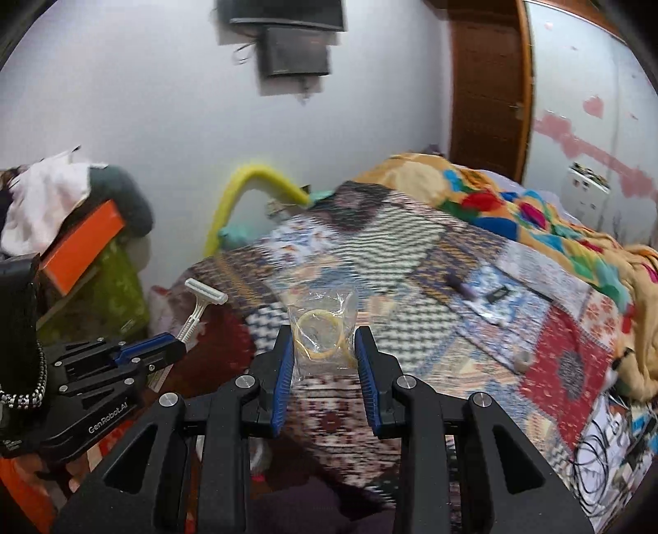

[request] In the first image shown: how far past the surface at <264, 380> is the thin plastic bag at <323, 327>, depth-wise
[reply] 2.0 inches
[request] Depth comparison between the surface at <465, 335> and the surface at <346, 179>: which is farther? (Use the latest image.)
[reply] The surface at <346, 179>
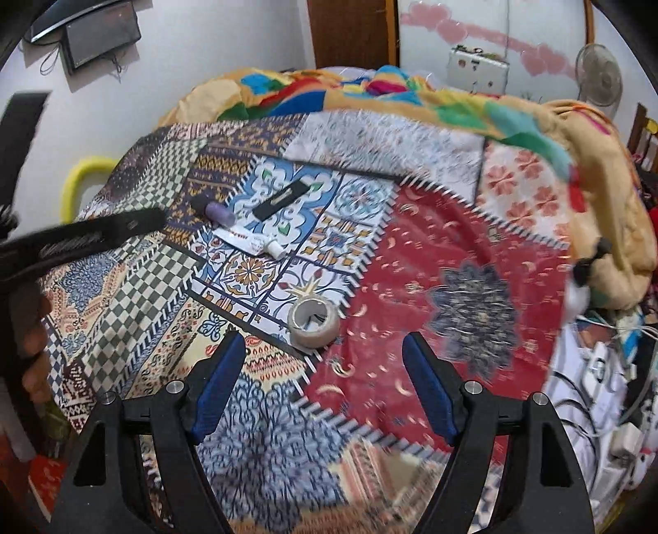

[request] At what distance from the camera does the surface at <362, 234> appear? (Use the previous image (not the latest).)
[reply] 26.5 inches
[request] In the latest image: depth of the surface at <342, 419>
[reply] 6.3 inches
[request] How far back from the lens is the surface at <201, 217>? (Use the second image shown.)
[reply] 12.3 inches
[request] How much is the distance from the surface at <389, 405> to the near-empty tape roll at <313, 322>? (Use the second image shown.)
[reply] 3.4 inches
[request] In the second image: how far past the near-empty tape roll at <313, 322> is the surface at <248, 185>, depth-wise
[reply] 5.2 inches
